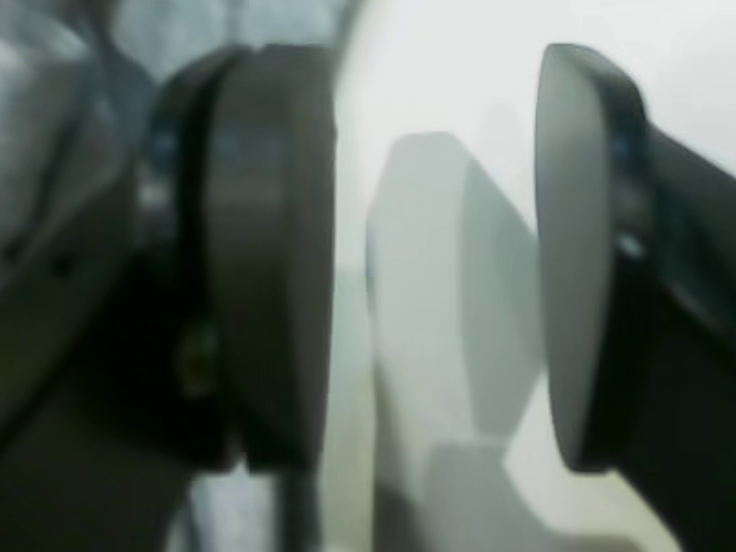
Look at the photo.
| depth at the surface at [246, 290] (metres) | 0.086 |
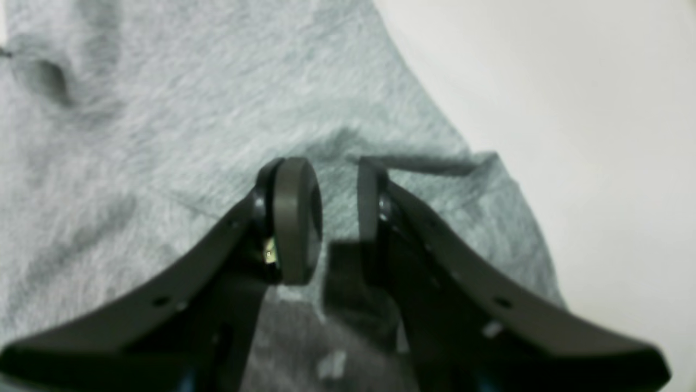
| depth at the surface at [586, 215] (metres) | 0.102 |
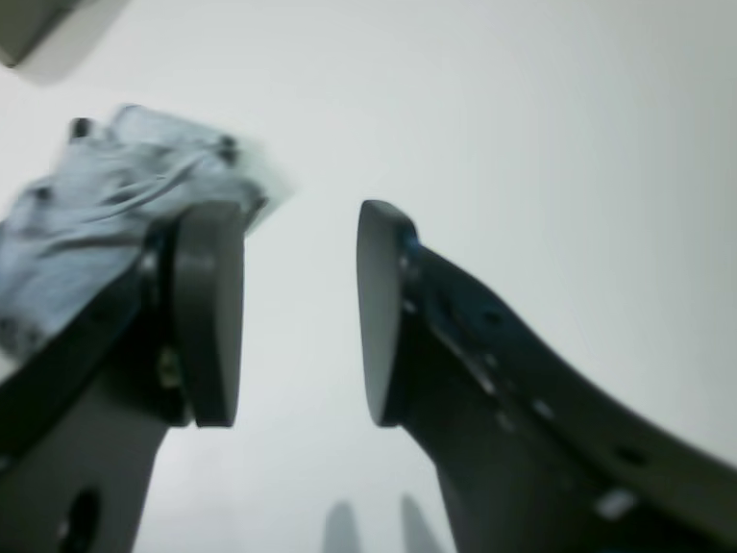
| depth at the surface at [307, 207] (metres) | 0.341 |
